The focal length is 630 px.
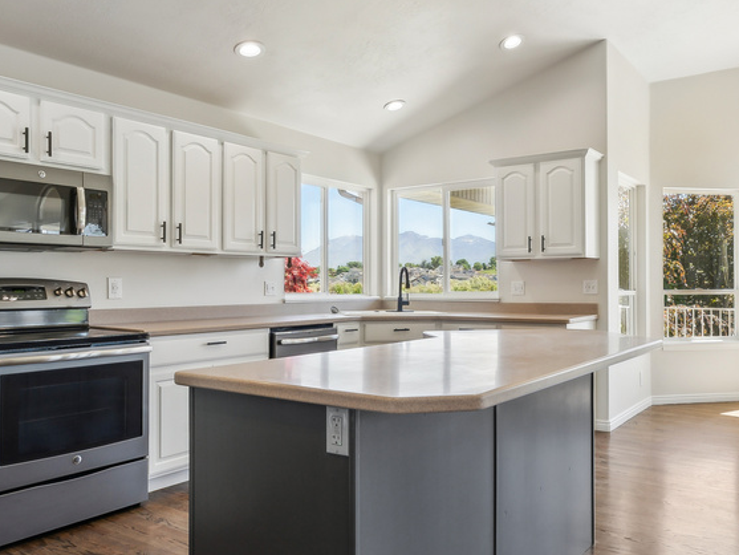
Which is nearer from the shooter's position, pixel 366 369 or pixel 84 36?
pixel 366 369

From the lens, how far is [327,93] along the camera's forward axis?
488 cm

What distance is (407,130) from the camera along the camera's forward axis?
230 inches

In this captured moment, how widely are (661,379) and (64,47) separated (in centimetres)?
538

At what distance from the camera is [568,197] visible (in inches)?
186

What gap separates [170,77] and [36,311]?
1.73 metres

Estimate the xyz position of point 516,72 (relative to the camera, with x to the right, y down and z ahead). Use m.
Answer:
(1.22, -1.67, 5.13)

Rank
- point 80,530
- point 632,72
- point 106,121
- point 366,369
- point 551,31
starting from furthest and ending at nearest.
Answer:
point 632,72 → point 551,31 → point 106,121 → point 80,530 → point 366,369

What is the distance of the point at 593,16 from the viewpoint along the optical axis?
4463mm

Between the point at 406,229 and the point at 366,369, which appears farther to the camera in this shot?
the point at 406,229

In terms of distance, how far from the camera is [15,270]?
140 inches

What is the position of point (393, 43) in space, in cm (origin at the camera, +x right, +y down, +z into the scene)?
(18, -161, 442)

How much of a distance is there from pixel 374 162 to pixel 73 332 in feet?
11.4

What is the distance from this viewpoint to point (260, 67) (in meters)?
4.36

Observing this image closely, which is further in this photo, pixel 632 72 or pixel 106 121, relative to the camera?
pixel 632 72

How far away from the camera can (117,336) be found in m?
3.25

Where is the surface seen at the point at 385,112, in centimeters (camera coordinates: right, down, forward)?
(16, -139, 540)

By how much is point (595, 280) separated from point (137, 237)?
3.28 metres

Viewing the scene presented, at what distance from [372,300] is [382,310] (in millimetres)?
133

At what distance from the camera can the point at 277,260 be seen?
16.7 ft

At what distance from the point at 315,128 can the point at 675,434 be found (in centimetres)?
375

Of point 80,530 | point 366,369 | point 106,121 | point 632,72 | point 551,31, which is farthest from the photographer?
point 632,72

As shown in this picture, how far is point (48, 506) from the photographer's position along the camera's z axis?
2979 mm
